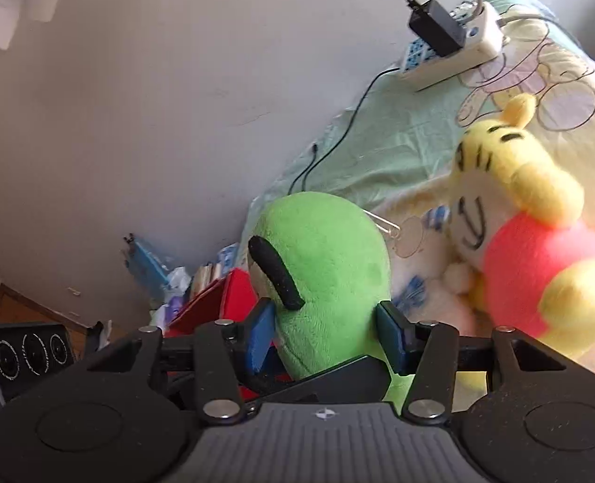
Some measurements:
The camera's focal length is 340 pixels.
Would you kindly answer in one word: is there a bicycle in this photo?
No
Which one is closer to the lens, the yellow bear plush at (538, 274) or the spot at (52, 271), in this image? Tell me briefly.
The closer one is the yellow bear plush at (538, 274).
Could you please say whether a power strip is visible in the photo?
Yes, there is a power strip near the top right.
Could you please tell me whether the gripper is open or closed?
The gripper's fingers are apart, with a soft green object between them.
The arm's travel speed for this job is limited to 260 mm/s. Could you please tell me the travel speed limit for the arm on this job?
260 mm/s
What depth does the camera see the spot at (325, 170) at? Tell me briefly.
It's 619 millimetres away.
